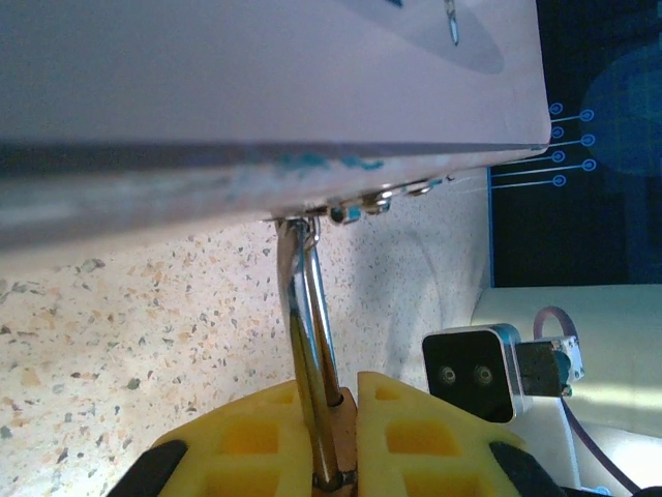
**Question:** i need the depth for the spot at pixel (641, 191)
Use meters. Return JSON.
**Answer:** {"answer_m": 0.548}

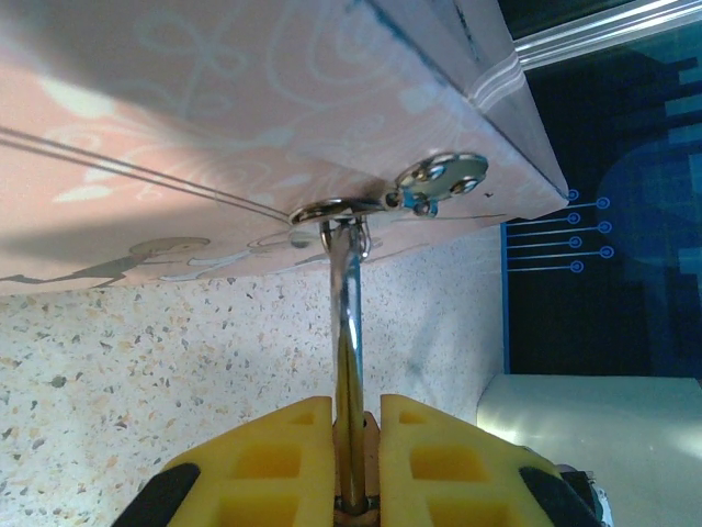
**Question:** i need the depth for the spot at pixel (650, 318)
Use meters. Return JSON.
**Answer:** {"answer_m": 0.556}

